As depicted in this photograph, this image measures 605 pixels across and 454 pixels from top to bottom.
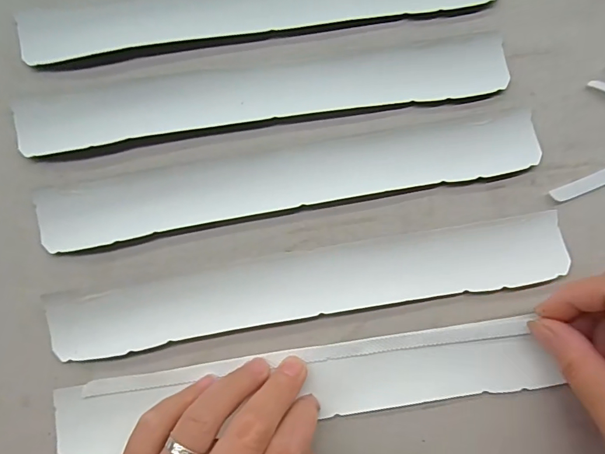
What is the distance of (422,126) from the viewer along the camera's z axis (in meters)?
0.235

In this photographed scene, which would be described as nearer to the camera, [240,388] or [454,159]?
[240,388]

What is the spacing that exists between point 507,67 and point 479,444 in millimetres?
199

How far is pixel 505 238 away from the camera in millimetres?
228

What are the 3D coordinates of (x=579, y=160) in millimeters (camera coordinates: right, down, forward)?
(150, -36, 235)

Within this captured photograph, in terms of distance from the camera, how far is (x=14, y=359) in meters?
0.211

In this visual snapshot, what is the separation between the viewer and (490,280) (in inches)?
8.79

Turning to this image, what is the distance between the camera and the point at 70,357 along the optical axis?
21.1 cm

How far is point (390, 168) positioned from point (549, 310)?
103mm

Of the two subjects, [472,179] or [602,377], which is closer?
[602,377]

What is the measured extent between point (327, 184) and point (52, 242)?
0.463 feet

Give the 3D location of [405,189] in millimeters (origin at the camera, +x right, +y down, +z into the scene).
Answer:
(55, -20, 229)

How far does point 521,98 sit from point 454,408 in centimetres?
16.9

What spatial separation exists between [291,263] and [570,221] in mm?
150

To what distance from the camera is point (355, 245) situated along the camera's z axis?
22.7 cm

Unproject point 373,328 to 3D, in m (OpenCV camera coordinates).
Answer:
(0.036, 0.052, 0.224)

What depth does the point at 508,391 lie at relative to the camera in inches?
8.58

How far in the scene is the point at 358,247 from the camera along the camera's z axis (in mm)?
227

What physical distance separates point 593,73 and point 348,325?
7.74 inches

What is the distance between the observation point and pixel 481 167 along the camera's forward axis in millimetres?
230
